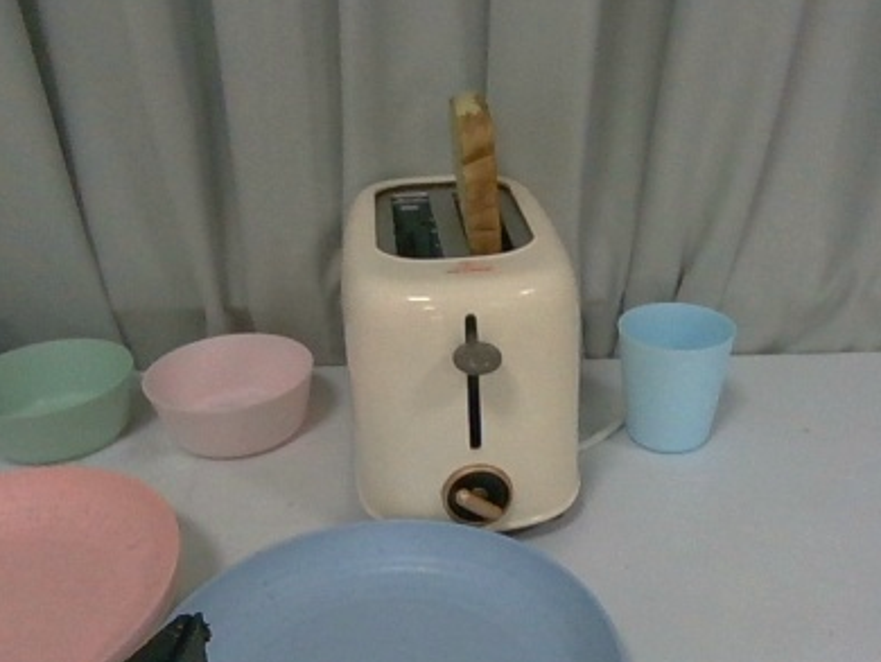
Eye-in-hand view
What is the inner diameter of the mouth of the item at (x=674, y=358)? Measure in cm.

7

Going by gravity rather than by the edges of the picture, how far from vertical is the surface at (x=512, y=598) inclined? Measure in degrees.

60

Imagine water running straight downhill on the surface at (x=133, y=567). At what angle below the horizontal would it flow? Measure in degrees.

26

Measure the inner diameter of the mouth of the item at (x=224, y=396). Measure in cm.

11

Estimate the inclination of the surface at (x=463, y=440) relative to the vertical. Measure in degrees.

1

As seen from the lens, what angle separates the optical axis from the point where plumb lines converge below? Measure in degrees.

65

